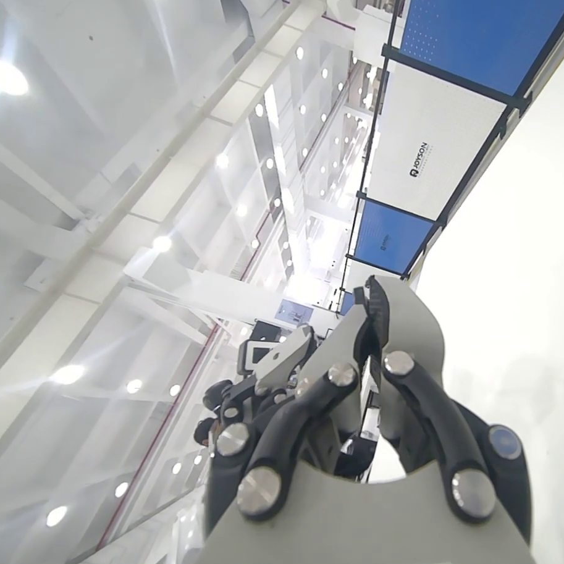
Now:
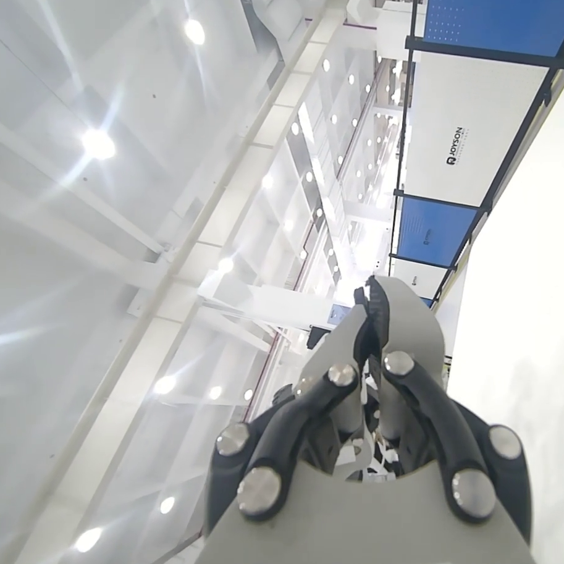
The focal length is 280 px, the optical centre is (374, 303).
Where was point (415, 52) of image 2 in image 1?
[390, 62]
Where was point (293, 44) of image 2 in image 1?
[266, 22]
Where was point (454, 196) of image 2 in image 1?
[413, 207]
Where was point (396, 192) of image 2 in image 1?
[359, 194]
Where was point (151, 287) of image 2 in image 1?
[62, 258]
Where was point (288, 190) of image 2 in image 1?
[244, 173]
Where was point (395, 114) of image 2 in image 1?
[365, 118]
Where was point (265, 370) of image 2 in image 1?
[198, 364]
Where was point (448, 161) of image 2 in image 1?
[411, 173]
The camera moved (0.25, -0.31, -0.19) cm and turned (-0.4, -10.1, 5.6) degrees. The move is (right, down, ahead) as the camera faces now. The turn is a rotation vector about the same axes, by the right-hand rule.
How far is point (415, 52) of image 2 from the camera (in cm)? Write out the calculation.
In image 1: (390, 62)
Lens distortion: small
Corrected for the turn = (390, 62) rotated by (0.4, 10.1, -5.6) degrees = (416, 51)
Disparity in x = 416 - 415 = 1 px, too small to triangulate
Depth ≈ 193.0 cm
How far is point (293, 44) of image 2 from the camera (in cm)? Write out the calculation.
In image 1: (266, 22)
Lens distortion: too large to triangulate
Depth ≈ 729.6 cm
